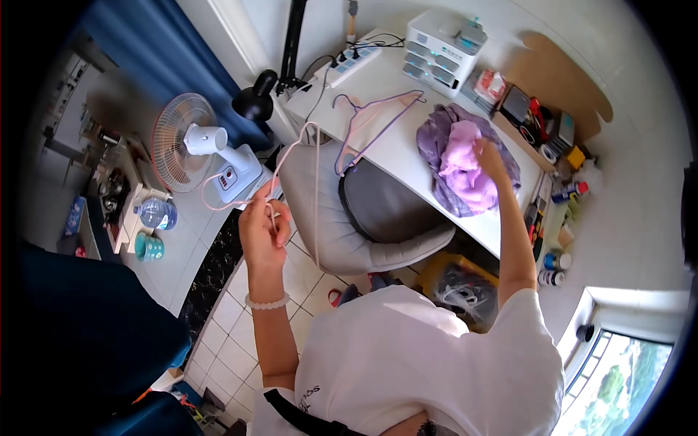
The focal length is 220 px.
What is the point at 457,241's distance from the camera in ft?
4.179

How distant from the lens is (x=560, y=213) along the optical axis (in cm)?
55.4

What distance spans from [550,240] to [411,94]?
2.314 ft

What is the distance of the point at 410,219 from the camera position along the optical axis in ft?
3.025

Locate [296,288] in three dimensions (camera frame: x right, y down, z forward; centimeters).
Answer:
(-41.8, 46.1, 137.8)

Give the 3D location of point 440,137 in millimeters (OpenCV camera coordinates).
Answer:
(225, -226, 563)

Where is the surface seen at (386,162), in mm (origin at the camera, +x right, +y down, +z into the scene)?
(78, -164, 634)

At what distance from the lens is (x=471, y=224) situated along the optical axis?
23.44 inches

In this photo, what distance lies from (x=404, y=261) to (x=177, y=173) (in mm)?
910

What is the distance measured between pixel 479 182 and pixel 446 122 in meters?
0.197

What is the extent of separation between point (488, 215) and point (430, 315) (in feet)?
1.224

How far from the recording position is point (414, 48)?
0.516m

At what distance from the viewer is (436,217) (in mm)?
936

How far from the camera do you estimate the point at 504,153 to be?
0.599m

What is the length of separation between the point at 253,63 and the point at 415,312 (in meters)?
0.830

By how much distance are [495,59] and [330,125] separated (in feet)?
2.242

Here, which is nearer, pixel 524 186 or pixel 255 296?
pixel 255 296

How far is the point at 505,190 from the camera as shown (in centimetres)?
36.3

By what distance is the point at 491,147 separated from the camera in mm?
408

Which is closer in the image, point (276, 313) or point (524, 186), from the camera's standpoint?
point (276, 313)
